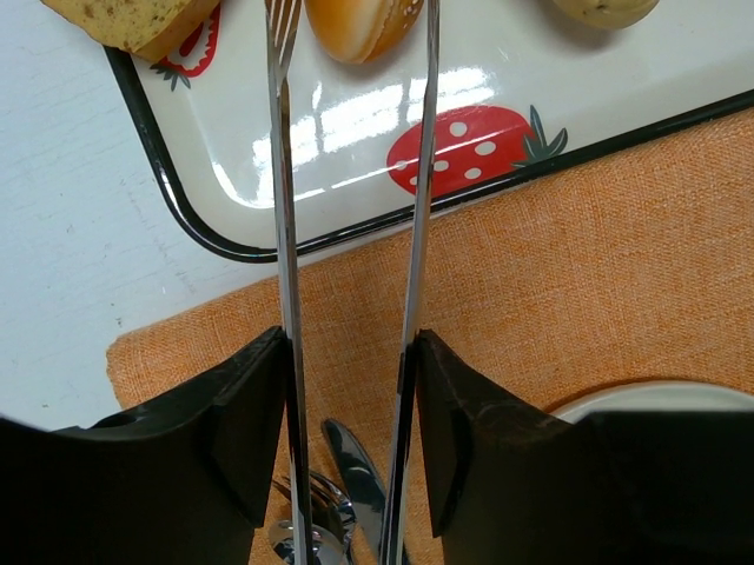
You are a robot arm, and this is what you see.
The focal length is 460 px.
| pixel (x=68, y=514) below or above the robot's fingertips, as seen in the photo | below |
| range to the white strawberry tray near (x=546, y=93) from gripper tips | 15 cm |
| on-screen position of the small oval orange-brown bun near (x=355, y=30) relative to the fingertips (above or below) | above |
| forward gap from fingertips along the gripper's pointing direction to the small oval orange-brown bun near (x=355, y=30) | 10 cm |
